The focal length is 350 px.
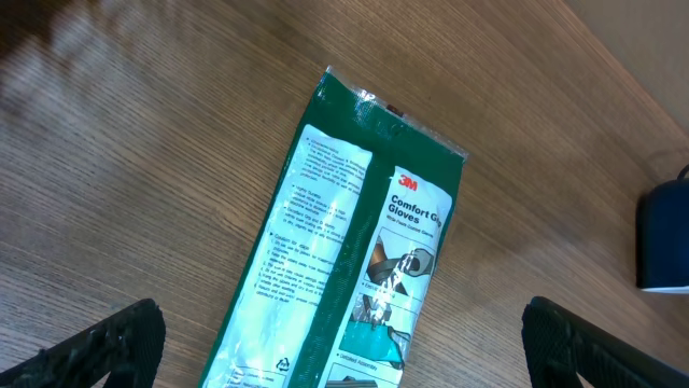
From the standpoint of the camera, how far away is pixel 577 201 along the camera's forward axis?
34.7cm

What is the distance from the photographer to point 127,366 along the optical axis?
0.081m

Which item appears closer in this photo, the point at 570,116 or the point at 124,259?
the point at 124,259

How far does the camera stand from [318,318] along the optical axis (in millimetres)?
222

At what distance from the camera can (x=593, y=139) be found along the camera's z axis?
36.7 cm

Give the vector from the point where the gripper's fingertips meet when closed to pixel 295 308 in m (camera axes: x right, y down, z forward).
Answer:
(-0.030, 0.037, 0.123)

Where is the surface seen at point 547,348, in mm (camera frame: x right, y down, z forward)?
(48, 36, 82)

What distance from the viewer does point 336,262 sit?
228 mm

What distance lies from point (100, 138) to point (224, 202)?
7.7cm

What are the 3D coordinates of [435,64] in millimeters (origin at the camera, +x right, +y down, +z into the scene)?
(77, -112, 298)

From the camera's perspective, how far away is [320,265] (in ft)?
0.740

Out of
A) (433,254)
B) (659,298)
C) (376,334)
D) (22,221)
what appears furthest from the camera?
(659,298)

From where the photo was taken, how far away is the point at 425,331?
0.266 m

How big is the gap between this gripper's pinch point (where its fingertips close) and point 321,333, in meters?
0.138

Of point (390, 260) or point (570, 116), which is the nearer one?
point (390, 260)

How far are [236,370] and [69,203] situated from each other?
132mm

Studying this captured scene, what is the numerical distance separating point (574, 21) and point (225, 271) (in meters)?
0.432

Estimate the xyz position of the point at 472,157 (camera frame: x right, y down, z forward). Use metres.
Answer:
(0.110, -0.032, 0.301)

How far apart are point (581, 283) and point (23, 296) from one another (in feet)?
1.406

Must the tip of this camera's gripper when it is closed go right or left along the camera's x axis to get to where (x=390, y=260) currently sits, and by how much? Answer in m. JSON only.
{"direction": "right", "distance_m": 0.032}

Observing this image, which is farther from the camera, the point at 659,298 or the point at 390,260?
the point at 659,298

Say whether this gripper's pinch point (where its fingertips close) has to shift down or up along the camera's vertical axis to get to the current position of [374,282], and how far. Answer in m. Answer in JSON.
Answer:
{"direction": "down", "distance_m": 0.025}

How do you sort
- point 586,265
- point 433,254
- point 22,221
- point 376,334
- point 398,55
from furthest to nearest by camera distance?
point 586,265 → point 398,55 → point 433,254 → point 376,334 → point 22,221

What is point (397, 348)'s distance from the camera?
0.237m

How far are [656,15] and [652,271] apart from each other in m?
0.260

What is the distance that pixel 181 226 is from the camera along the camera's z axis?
21.0 cm

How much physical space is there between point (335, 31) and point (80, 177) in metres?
0.195
